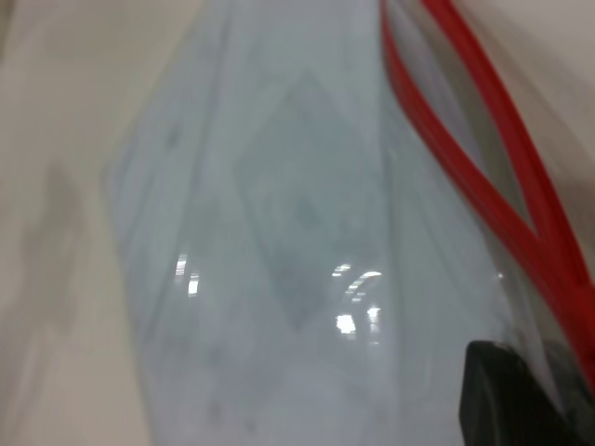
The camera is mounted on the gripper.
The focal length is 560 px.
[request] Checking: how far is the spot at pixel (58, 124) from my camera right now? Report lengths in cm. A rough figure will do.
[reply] approx. 45 cm
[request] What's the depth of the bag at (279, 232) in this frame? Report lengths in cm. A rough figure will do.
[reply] approx. 23 cm
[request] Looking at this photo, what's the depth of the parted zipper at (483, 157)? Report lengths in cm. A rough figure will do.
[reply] approx. 16 cm
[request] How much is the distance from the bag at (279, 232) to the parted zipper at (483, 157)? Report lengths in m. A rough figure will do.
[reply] approx. 0.09 m
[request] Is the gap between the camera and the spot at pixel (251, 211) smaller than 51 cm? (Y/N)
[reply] Y
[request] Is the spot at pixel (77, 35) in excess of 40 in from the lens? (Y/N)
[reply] N
